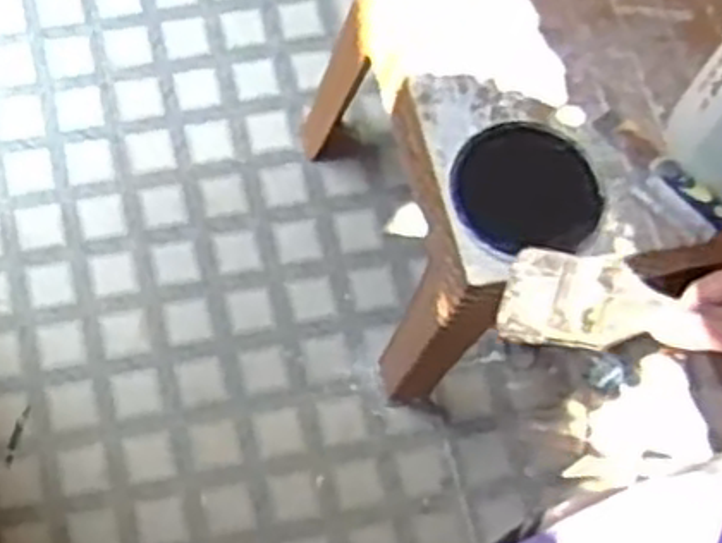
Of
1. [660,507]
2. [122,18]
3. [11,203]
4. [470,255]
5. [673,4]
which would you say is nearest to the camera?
[660,507]

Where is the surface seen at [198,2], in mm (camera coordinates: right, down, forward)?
(-293, -478, 1900)

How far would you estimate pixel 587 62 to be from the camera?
1.403 metres

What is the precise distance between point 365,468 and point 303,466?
0.095 metres

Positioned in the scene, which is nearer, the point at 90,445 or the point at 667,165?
the point at 667,165

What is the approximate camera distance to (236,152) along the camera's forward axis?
178.6 centimetres

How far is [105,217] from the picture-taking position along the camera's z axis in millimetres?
1698

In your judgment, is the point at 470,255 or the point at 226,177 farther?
the point at 226,177

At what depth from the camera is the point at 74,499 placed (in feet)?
4.965

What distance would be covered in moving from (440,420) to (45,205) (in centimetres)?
72.7

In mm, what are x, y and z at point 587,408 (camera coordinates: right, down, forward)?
(344, 215, 1690)

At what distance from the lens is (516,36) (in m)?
1.438

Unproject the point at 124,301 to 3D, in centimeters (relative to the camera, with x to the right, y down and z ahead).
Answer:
(-37.9, 4.7, 165.4)

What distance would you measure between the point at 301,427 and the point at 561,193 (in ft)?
1.832

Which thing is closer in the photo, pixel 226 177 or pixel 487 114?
pixel 487 114

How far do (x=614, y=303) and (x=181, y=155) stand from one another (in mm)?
1154

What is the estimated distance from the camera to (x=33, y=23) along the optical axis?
1.821 m

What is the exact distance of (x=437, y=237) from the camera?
1327mm

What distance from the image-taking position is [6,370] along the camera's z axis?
1577mm

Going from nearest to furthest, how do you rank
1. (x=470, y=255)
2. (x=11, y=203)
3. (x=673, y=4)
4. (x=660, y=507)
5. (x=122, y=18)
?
1. (x=660, y=507)
2. (x=470, y=255)
3. (x=673, y=4)
4. (x=11, y=203)
5. (x=122, y=18)

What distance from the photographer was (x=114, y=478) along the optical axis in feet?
5.040

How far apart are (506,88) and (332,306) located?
49.3 centimetres

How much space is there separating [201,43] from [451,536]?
3.115ft
